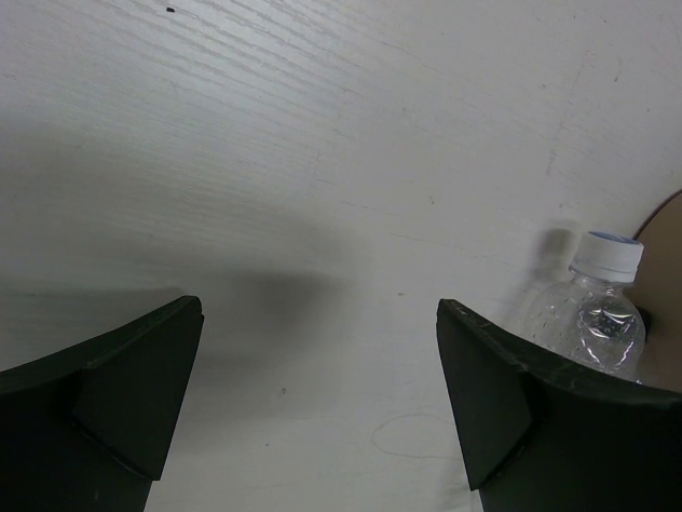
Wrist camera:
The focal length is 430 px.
(1) the depth at the spot at (x=669, y=228)? A rough figure will do. Answer in a sentence.
Solution: I'd estimate 28 cm.
(2) Depth of the white-capped bottle at (x=599, y=314) from the viewer? A rough figure will do. Tell me briefly.
Solution: Close to 24 cm.
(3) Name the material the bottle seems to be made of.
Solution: Clear plastic
(4) I'm wondering how far the spot at (x=669, y=228) is from the white-capped bottle at (x=599, y=314). A rough figure will do. Tell me briefly.
Solution: Around 10 cm, point to point.
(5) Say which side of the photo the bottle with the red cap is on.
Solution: The bottle is on the right, but its cap is white.
(6) What is the distance between the camera and point (x=200, y=183)? A rough figure will do. Answer in a sentence.
Solution: Point (x=200, y=183) sits about 15 cm away.
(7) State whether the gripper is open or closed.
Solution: Open
